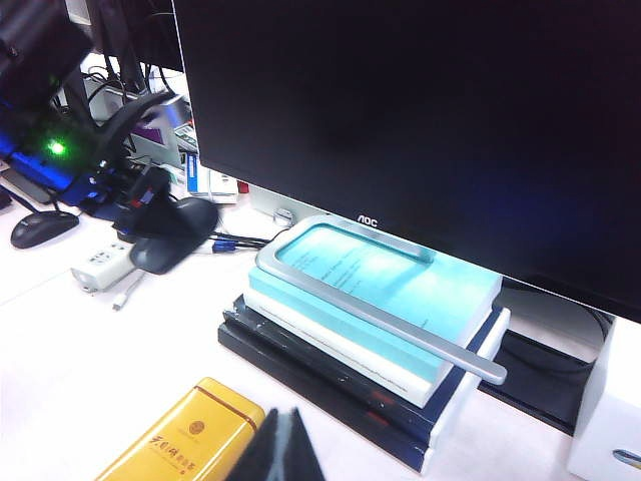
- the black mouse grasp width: 5.1 cm
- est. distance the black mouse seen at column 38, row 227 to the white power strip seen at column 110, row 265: 20.5 cm
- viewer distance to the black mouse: 78.9 cm
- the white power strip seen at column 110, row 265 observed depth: 69.0 cm
